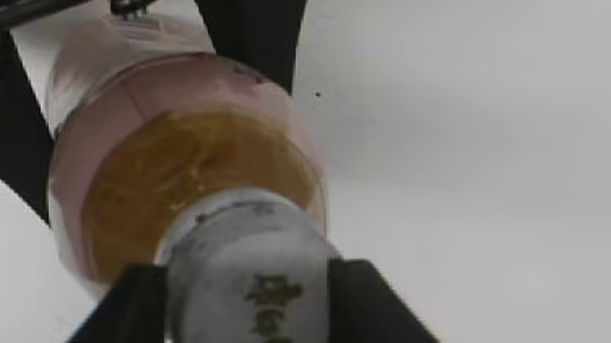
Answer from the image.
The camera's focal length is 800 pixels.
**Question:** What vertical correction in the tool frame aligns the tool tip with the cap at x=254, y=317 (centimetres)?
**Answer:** To line the gripper up with the cap at x=254, y=317 in its own frame, it must move 0.8 centimeters up.

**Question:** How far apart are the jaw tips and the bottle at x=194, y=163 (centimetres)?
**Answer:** Distance from the fingertips to the bottle at x=194, y=163: 3.3 centimeters.

